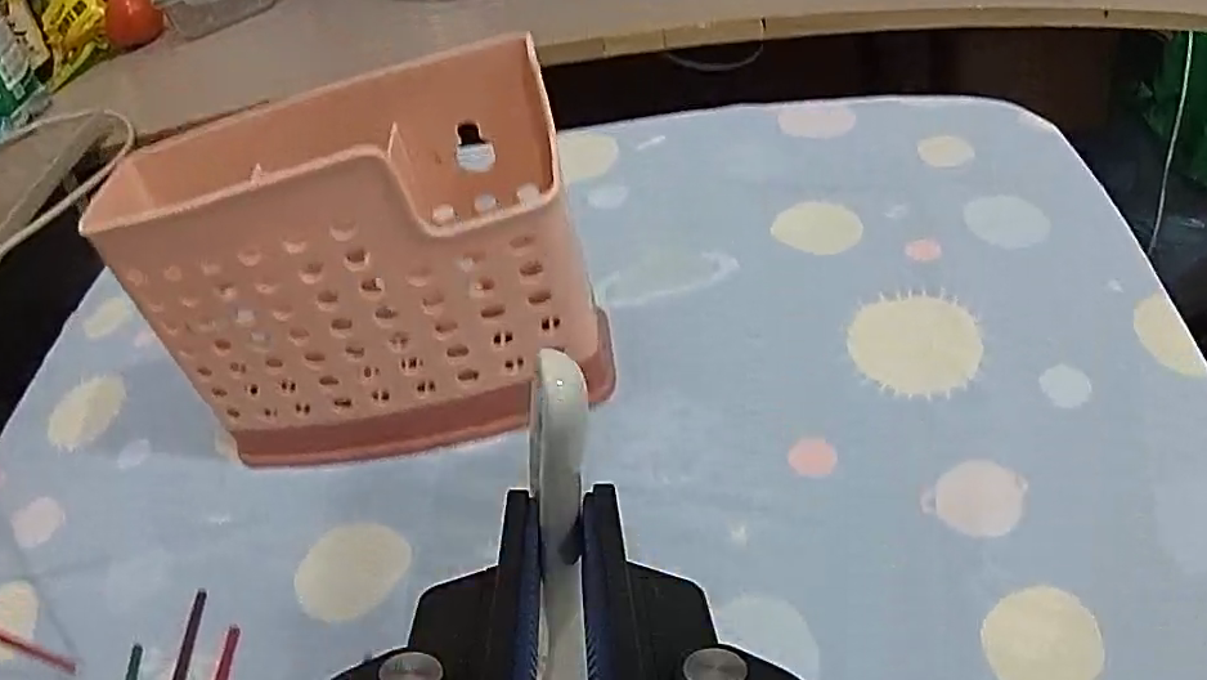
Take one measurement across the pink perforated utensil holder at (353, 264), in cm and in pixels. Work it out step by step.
True span ≈ 15.8 cm
Edges: (296, 98), (394, 453)
Apparent span = √((394 - 296)² + (453 - 98)²) = 368 px
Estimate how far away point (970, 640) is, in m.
0.227
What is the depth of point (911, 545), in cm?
25.9
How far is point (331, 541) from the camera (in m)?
0.319
